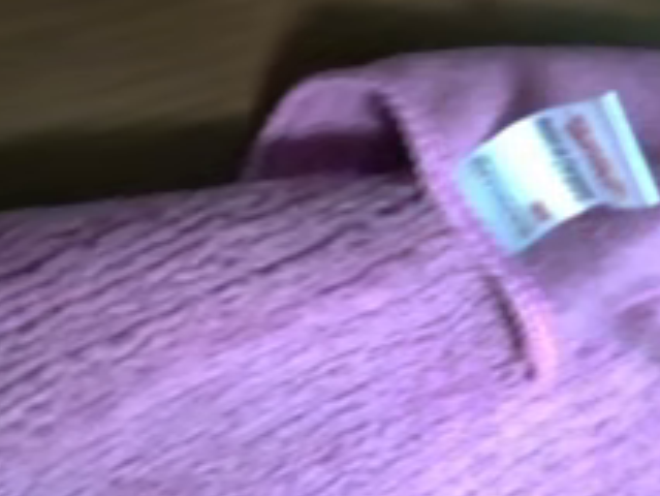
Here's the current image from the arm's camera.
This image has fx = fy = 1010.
Prompt: distance from pixel [168, 131] to pixel [88, 435]? (in m) Round it. Reply in plain English.
Response: distance from pixel [168, 131] to pixel [88, 435] is roughly 0.06 metres

Prompt: distance from pixel [311, 218] to pixel [7, 373]? (in m) Round it. Reply in plain English.
Response: distance from pixel [311, 218] to pixel [7, 373] is roughly 0.06 metres

Prompt: distance from pixel [32, 35] to pixel [605, 209]? (in m) Round it. Reply in plain English.
Response: distance from pixel [32, 35] to pixel [605, 209] is roughly 0.11 metres

Prompt: Estimate the distance from the camera to pixel [32, 35]. (in m) Round it. Reply in plain English.
Response: The camera sees pixel [32, 35] at a depth of 0.17 metres.

